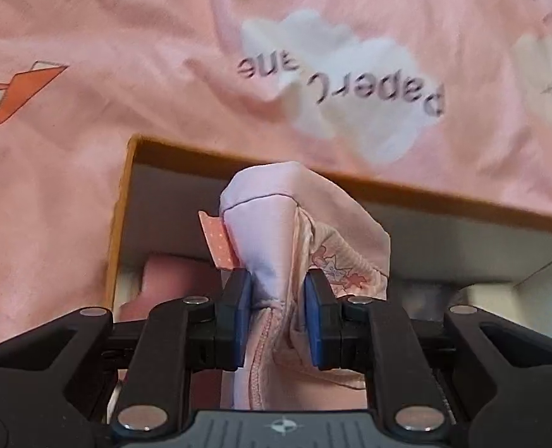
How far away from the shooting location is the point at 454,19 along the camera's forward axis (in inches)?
14.31

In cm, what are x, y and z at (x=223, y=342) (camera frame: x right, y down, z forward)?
(-1.1, 2.6, 10.0)

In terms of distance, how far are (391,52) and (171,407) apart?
0.336 meters

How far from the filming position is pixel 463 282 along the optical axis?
0.318 metres

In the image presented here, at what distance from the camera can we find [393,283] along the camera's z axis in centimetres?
29.6

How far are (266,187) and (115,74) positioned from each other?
0.598ft

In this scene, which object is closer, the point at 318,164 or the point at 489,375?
the point at 489,375

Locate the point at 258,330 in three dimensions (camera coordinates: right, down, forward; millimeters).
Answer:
(-5, 31, 134)

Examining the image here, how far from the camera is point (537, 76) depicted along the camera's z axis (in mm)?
458

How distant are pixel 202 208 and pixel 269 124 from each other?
14.3 cm

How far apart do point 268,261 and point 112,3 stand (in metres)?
0.272

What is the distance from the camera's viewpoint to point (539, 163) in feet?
1.202

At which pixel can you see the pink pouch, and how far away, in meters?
[303, 227], 0.149 meters

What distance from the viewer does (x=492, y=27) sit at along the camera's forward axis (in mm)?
377

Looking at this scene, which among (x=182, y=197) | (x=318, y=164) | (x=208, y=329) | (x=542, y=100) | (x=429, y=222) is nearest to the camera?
(x=208, y=329)

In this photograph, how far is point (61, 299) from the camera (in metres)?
0.232

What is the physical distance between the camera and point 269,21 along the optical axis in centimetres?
34.8

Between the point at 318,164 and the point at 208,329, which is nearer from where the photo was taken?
the point at 208,329
